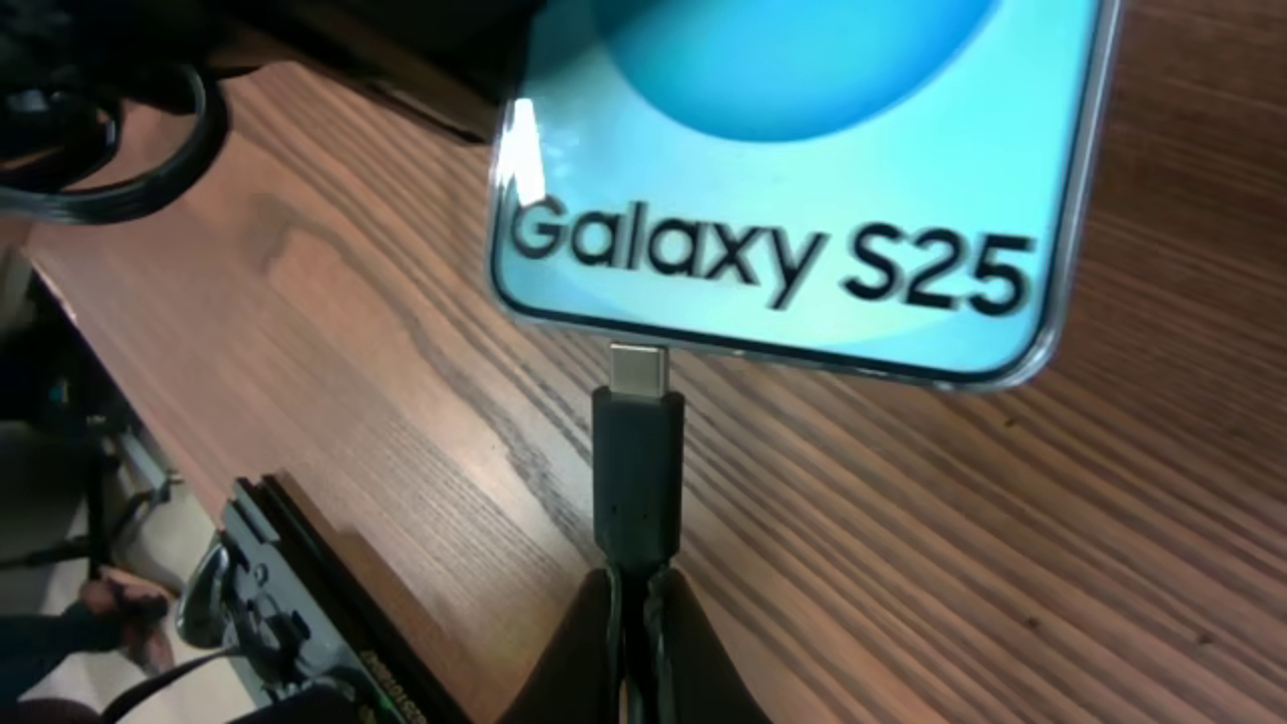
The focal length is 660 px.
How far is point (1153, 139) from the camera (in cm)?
16.2
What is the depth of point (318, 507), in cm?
31.9
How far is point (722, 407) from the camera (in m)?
0.216
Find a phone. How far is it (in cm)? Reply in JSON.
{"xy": [793, 169], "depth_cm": 7.7}
